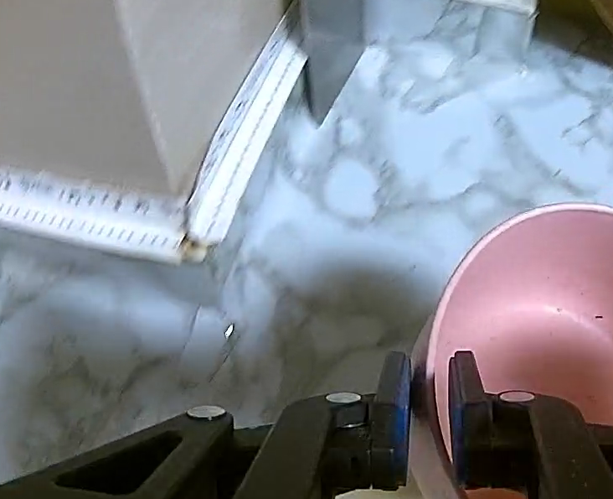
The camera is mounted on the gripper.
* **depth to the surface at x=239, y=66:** 32.1 cm
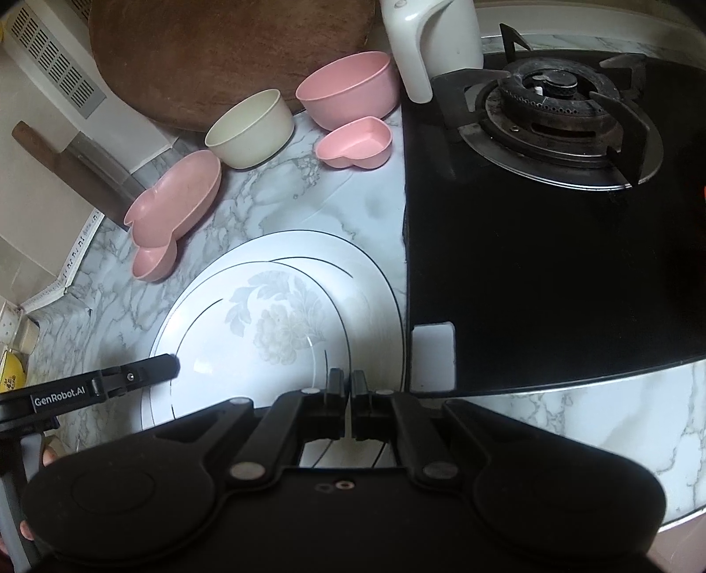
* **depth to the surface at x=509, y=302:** 16.9 cm
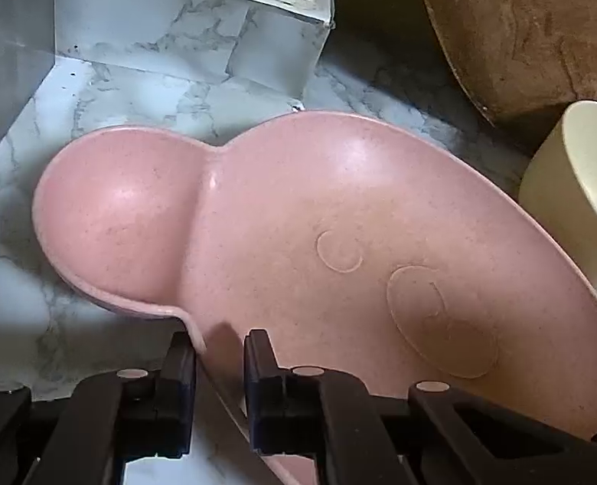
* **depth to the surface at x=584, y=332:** 20.4 cm
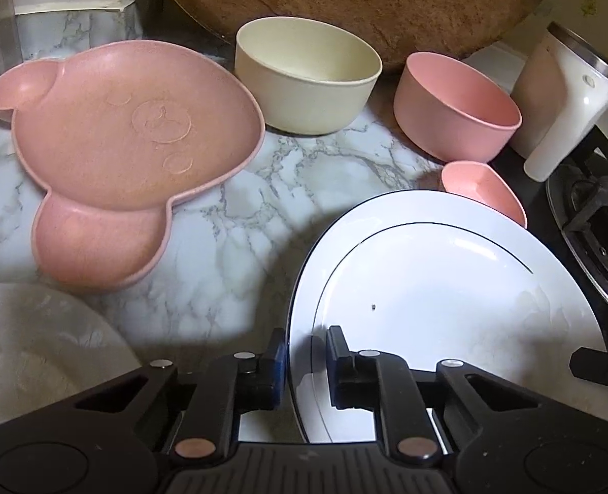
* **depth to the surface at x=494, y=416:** 6.5 cm
